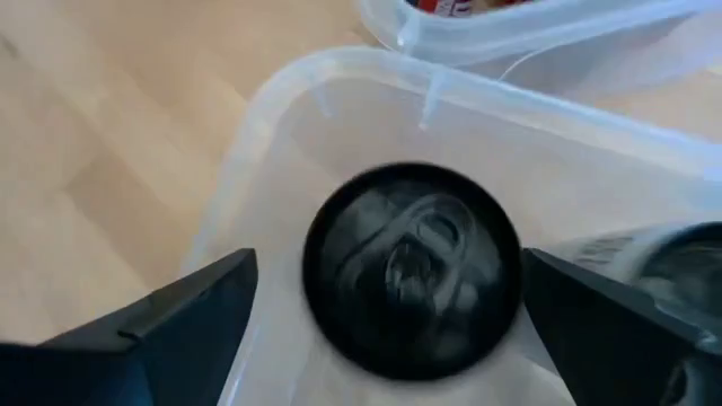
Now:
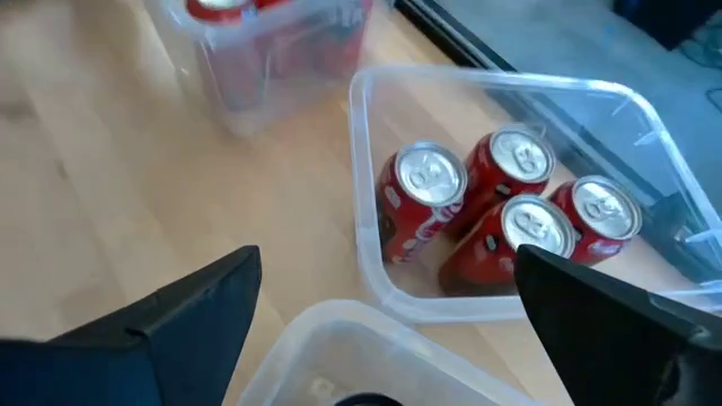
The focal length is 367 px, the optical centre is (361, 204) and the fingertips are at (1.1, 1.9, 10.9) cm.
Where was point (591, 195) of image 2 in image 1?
out of view
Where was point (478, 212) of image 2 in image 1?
out of view
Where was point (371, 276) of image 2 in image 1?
[370, 6]
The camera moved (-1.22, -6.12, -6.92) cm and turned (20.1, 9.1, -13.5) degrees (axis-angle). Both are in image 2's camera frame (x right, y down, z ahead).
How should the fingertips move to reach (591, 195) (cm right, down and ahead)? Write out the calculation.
In image 1: out of view, so can't triangulate
Estimated depth: about 27.5 cm
Right of the camera: about 17.5 cm
Down from the camera: about -0.6 cm
Offset = (right, down, depth) - fingertips = (17.5, -0.6, 27.5) - (1.1, 1.9, 10.9) = (16.4, -2.5, 16.6) cm
Between the fingers? no
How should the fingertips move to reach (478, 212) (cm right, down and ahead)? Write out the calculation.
In image 1: out of view, so can't triangulate
Estimated depth: about 31.0 cm
Right of the camera = (x - centre x) * depth / focal length = (478 - 361) * 31.0 / 367 = 9.9 cm
Down from the camera = (y - centre y) * depth / focal length = (212 - 204) * 31.0 / 367 = 0.7 cm
Offset = (right, down, depth) - fingertips = (9.9, 0.7, 31.0) - (1.1, 1.9, 10.9) = (8.8, -1.2, 20.1) cm
Between the fingers? no
